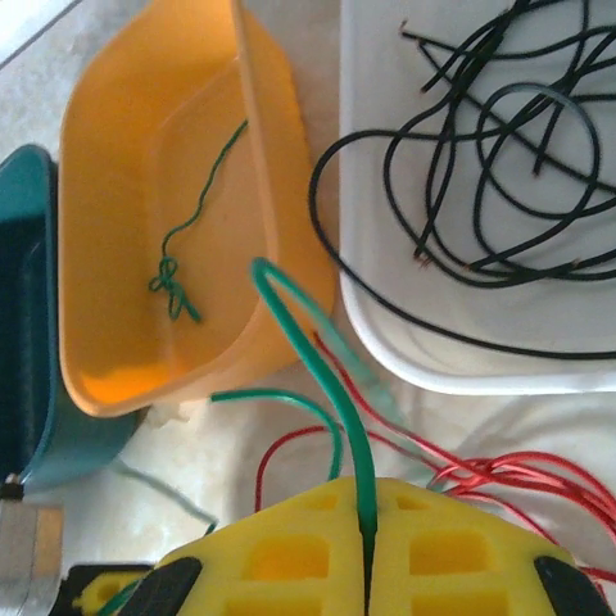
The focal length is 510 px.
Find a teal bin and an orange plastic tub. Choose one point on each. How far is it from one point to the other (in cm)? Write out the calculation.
Teal bin: pixel (16, 422), depth ≈ 39.2 cm
Orange plastic tub: pixel (167, 93), depth ≈ 35.8 cm
Difference in the image plane ≈ 27.7 cm
Depth difference = 39.2 − 35.8 = 3.4 cm
Straight-line distance = √(difference in the image plane² + depth difference²) = √(27.7² + 3.4²) = 27.9 cm
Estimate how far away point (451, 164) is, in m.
0.242
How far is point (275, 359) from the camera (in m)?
0.251
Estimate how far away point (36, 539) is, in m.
0.179
